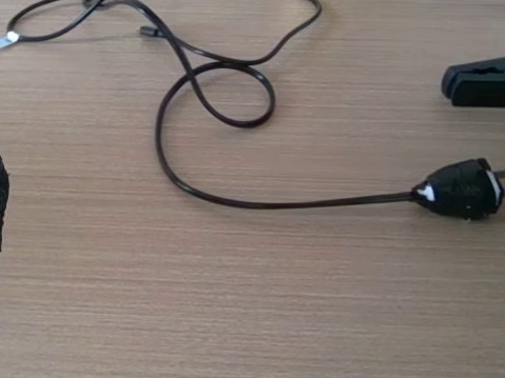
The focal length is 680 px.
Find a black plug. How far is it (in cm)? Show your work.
Position in the image: (461, 192)
Edges: (421, 205), (500, 181)
Span in the image = √((500 − 421)² + (205 − 181)²) = 83 px
Real span ≈ 4.4 cm
Depth = focal length × real span ÷ span in the image = 680 × 4.4 ÷ 83 = 36.0 cm
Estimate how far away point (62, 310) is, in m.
0.321
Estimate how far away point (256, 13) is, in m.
0.492
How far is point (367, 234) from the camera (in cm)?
35.0
